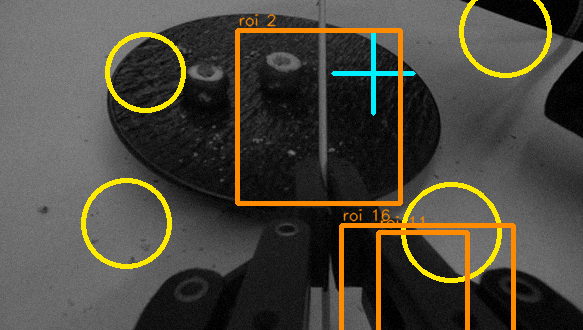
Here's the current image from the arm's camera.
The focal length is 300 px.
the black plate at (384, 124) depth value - 19.6 cm
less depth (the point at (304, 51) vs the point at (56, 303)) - the point at (56, 303)
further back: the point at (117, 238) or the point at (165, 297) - the point at (117, 238)
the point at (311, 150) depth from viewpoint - 17.5 cm
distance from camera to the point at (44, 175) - 15.3 cm
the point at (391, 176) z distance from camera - 15.3 cm
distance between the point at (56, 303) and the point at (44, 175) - 7.2 cm
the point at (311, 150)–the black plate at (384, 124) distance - 5.6 cm
